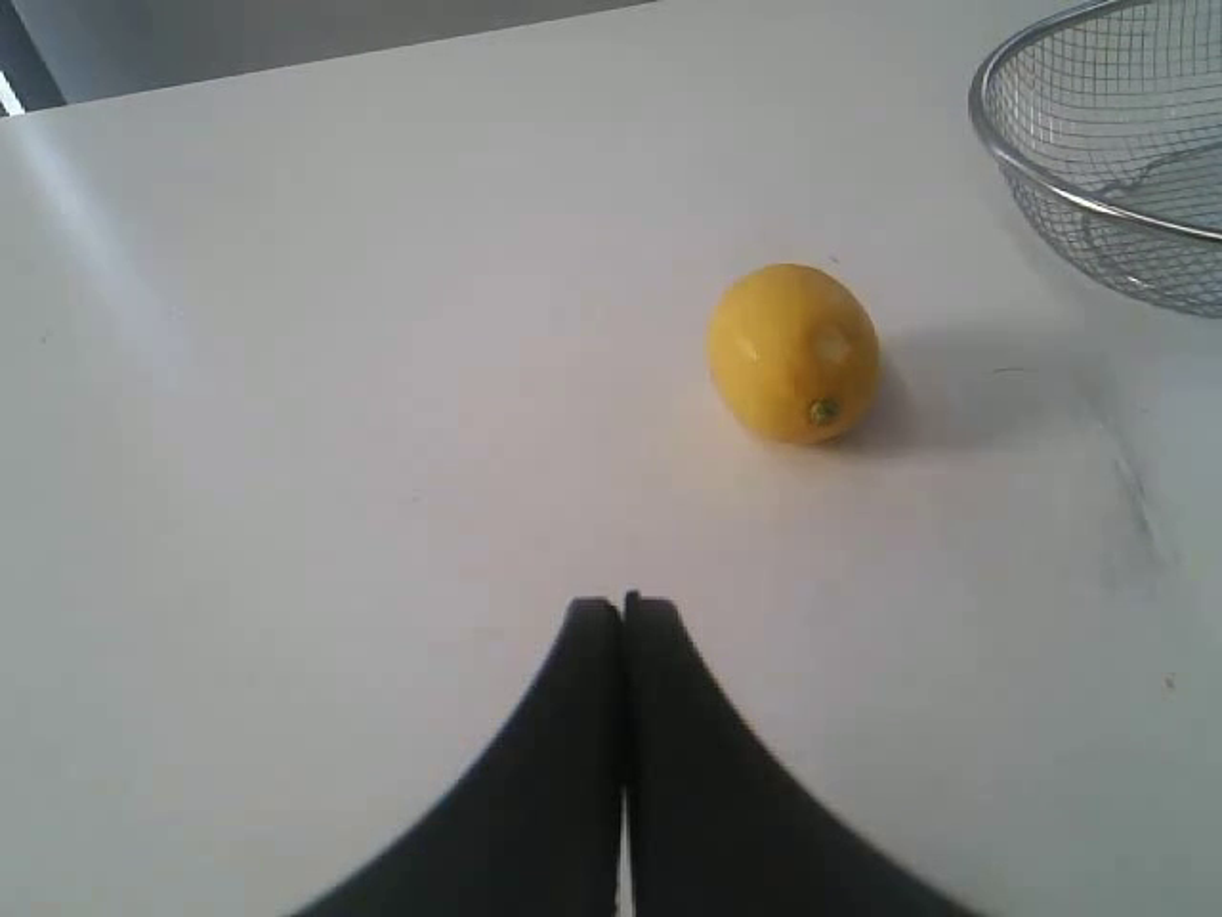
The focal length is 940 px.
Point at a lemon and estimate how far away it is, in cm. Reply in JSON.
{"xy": [797, 352], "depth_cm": 28.2}
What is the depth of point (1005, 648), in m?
0.25
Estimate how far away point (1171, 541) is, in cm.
27.1
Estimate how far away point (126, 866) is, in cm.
23.4
